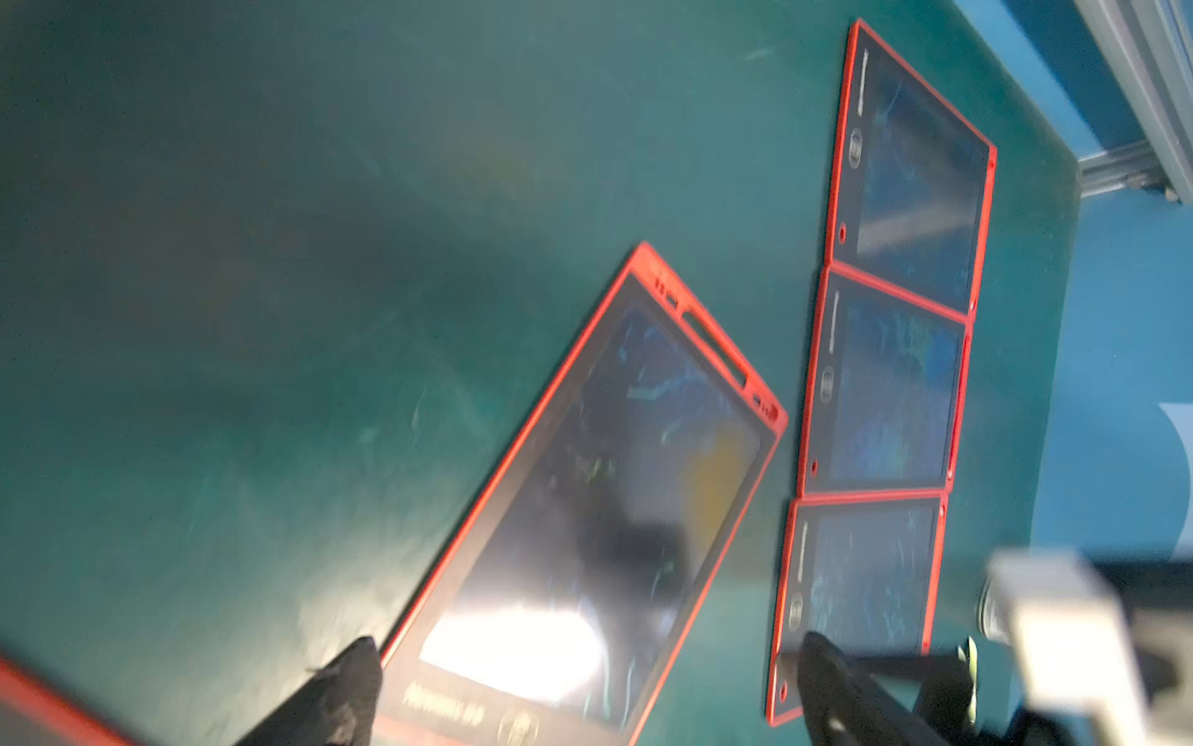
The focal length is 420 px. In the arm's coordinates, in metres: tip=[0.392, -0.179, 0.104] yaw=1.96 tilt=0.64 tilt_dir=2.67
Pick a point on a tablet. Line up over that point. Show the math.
Tablet: at (532, 648)
Where the gripper would land: (483, 514)
Offset right in the picture ≈ 0.021 m
Offset up in the picture ≈ -0.062 m
Picture right, in the arm's axes = (cos(yaw), sin(yaw)) = (cos(1.96), sin(1.96)) = (-0.379, 0.925)
Picture up, in the arm's axes = (-sin(yaw), cos(yaw)) = (-0.925, -0.379)
Move = offset right × picture right + offset up × picture up = 0.021 × (-0.379, 0.925) + (-0.062) × (-0.925, -0.379) = (0.049, 0.043) m
New position = tip + move = (0.392, -0.179) + (0.049, 0.043) = (0.441, -0.136) m
Distance to move = √(0.049² + 0.043²) = 0.065 m
Lined up already (within 0.02 m)? 0.065 ≥ 0.02, so no
